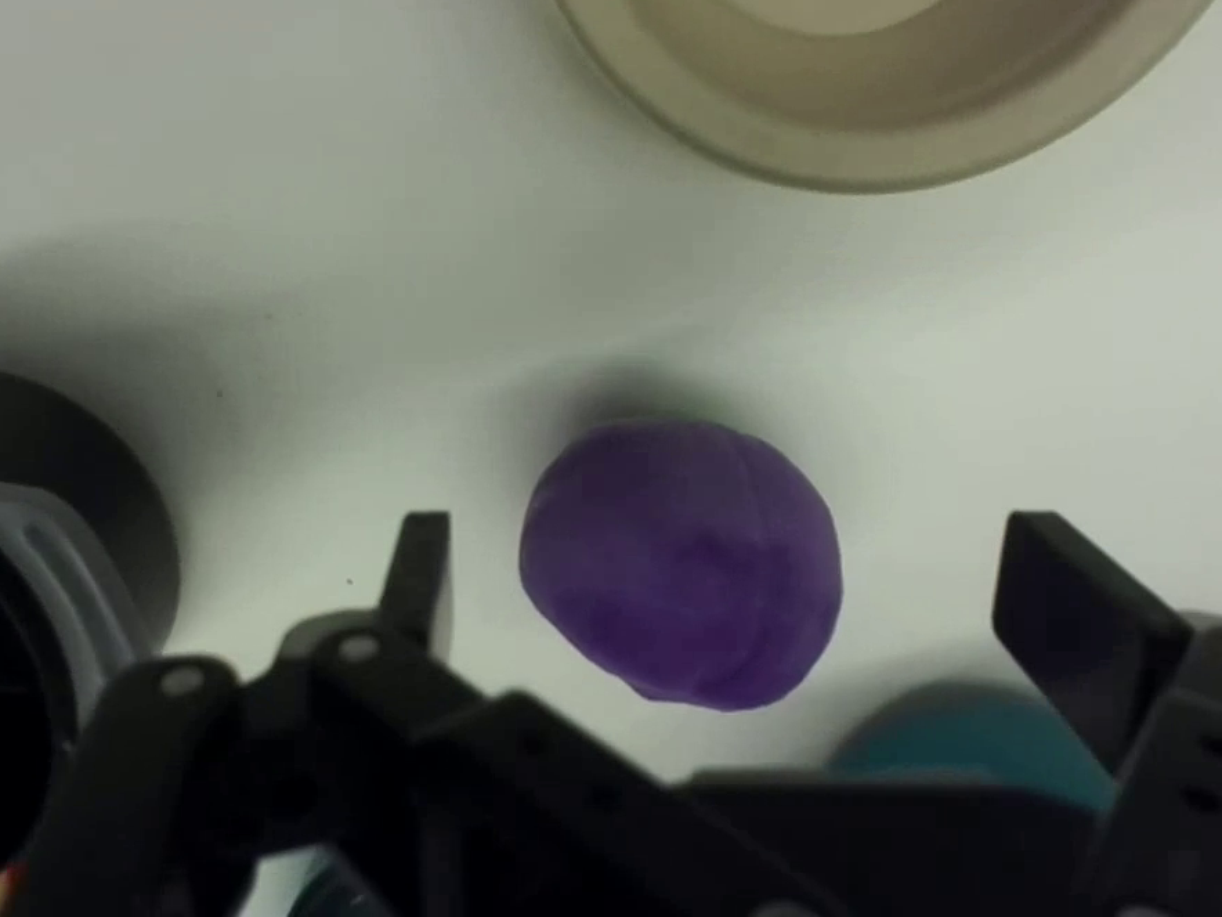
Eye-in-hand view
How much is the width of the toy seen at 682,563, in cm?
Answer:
7.5 cm
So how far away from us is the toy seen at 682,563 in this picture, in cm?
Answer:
22.0 cm
